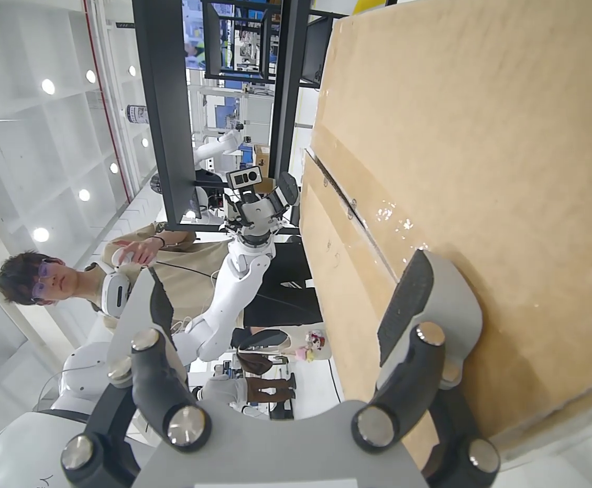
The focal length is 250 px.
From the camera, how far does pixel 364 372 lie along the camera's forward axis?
0.16 m

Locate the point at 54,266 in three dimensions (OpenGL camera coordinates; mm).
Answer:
(-897, -88, -886)

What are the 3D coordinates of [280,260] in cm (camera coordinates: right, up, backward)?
(-7.3, -8.4, -105.3)

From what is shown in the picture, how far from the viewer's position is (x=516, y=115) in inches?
2.71

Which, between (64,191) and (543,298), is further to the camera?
(64,191)

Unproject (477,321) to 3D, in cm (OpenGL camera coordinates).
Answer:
(5.5, -2.4, -7.6)

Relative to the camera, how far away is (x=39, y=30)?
309.9 cm

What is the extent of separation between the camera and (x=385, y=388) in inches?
2.54

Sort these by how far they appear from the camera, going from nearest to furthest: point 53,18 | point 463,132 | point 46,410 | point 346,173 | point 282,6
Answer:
1. point 463,132
2. point 346,173
3. point 46,410
4. point 282,6
5. point 53,18

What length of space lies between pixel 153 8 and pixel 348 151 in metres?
0.64

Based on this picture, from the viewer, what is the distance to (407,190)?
12.1 centimetres

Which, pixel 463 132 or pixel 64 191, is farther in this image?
pixel 64 191

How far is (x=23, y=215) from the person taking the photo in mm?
3397

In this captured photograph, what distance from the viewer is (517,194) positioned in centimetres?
7.0

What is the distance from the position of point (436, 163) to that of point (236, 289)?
1.827 ft

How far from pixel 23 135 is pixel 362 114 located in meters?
5.20

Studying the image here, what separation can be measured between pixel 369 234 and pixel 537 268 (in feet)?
0.30

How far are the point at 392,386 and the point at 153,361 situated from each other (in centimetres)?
6.6

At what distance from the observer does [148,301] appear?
92 mm

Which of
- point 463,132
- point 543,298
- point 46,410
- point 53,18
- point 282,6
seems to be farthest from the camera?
point 53,18

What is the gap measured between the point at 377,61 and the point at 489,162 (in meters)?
0.11

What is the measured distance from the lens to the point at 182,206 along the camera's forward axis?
782 millimetres

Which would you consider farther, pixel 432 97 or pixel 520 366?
pixel 432 97
